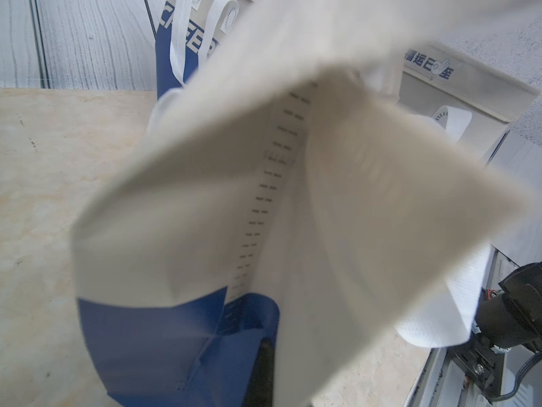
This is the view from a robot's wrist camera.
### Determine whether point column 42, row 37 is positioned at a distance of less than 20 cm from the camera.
No.

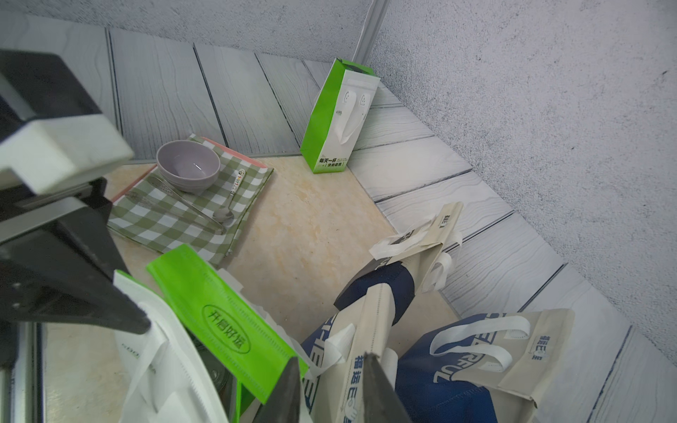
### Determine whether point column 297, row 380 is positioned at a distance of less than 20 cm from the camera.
Yes.

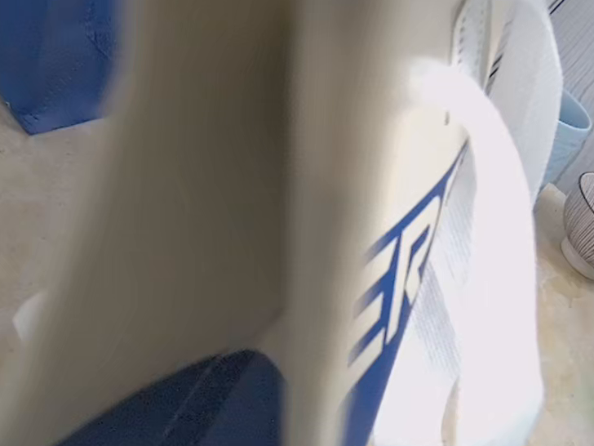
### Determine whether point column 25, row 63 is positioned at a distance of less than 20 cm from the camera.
No.

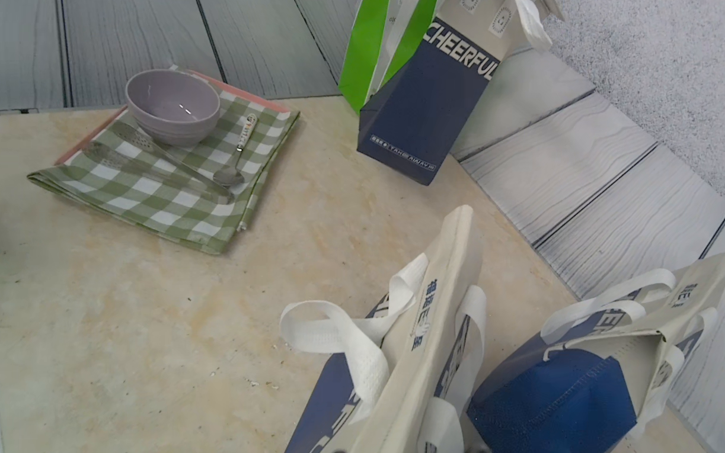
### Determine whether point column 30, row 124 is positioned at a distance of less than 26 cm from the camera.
No.

